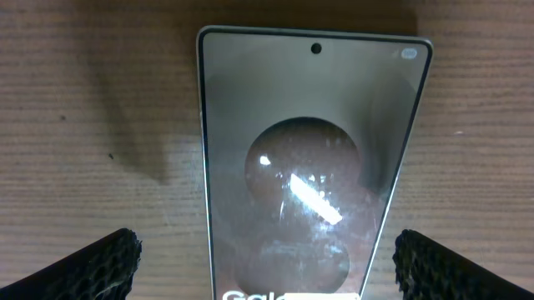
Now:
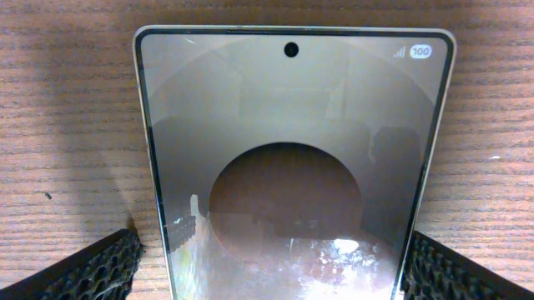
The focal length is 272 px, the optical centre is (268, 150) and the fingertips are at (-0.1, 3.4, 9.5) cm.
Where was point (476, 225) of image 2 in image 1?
[441, 184]
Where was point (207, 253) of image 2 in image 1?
[238, 203]
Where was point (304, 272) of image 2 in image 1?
[313, 216]
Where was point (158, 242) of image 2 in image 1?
[197, 194]
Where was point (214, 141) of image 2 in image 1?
[250, 116]
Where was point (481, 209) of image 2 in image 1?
[446, 172]
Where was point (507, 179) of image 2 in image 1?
[466, 149]
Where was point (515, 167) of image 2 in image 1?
[472, 140]
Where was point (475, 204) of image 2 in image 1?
[442, 168]
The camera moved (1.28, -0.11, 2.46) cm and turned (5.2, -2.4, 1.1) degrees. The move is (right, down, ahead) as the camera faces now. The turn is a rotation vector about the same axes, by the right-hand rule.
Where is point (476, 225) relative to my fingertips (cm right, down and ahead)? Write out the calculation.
In image 1: (441, 184)
Lens distortion: small
Corrected for the turn = (441, 184) rotated by (-5.2, 2.4, -1.1) degrees = (461, 207)
Disparity in y = 207 - 225 = -18 px
Pixels from centre = 207 - 150 = 57 px
Depth = (focal length × move down - pixels from centre × move ahead) / disparity = (272 × (-0.11) - 57 × 2.46) / (-18) = (-29.92 - 140.22) / (-18) = -170.14 / (-18) = 9.5 cm
Right of the camera = (x - centre x) × depth / focal length = (476 - 268) × 9.5 / 272 = 7.3 cm
Down from the camera = (y - centre y) × depth / focal length = (225 - 150) × 9.5 / 272 = 2.6 cm
From the fingertips = (right, down, depth) - fingertips = (7.3, 2.6, 9.5) - (-0.1, 3.4, 9.5) = (7.4, -0.8, 0.0) cm
Between the fingers? no
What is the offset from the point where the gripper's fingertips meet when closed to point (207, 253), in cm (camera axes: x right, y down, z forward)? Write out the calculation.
In image 1: (238, 203)
Lens distortion: small
Corrected for the turn = (238, 203) rotated by (-5.2, 2.4, -1.1) degrees = (250, 229)
Disparity in x = 250 - 207 = 43 px
Pixels from centre = 250 - 268 = -18 px
Depth = (focal length × move right - pixels from centre × move ahead) / disparity = (272 × 1.28 - (-18) × 2.46) / 43 = (348.16 - (-44.28)) / 43 = 392.44 / 43 = 9.1 cm
Right of the camera = (x - centre x) × depth / focal length = (207 - 268) × 9.1 / 272 = -2.0 cm
Down from the camera = (y - centre y) × depth / focal length = (253 - 150) × 9.1 / 272 = 3.4 cm
From the fingertips = (right, down, depth) - fingertips = (-2.0, 3.4, 9.1) - (-0.1, 3.4, 9.5) = (-1.9, 0.0, -0.4) cm
Between the fingers? yes
